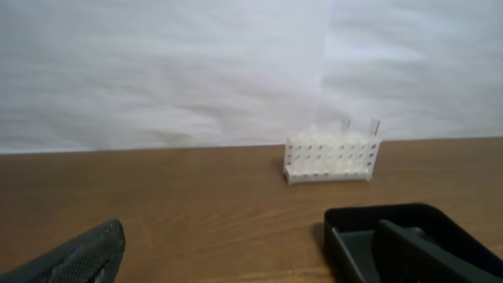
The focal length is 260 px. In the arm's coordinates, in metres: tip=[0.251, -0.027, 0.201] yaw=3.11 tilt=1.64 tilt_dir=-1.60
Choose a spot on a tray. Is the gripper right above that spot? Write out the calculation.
Tray: pixel (369, 224)
Going straight down, the gripper lands: below the image
Error right in the image ≈ 0.180 m
Error up in the image ≈ 0.248 m
Image right, in the arm's axes = (cos(yaw), sin(yaw)) = (cos(3.11), sin(3.11)) = (-1.000, 0.032)
Image up, in the arm's axes = (-sin(yaw), cos(yaw)) = (-0.032, -1.000)
Move = error right × image right + error up × image up = 0.180 × (-1.000, 0.032) + 0.248 × (-0.032, -1.000) = (-0.188, -0.242) m
Target = tip + move = (0.251, -0.027) + (-0.188, -0.242) = (0.063, -0.269) m
Distance to move = √((-0.188)² + (-0.242)²) = 0.306 m
Lined up (within 0.02 m)? 0.306 ≥ 0.02, so no
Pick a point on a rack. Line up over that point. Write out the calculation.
Rack: pixel (332, 156)
Going straight down, the gripper lands: below the image
Error right in the image ≈ 0.150 m
Error up in the image ≈ 0.391 m
Image right, in the arm's axes = (cos(yaw), sin(yaw)) = (cos(3.11), sin(3.11)) = (-1.000, 0.032)
Image up, in the arm's axes = (-sin(yaw), cos(yaw)) = (-0.032, -1.000)
Move = error right × image right + error up × image up = 0.150 × (-1.000, 0.032) + 0.391 × (-0.032, -1.000) = (-0.163, -0.386) m
Target = tip + move = (0.251, -0.027) + (-0.163, -0.386) = (0.088, -0.413) m
Distance to move = √((-0.163)² + (-0.386)²) = 0.419 m
Already lined up (within 0.02 m)? 0.419 ≥ 0.02, so no
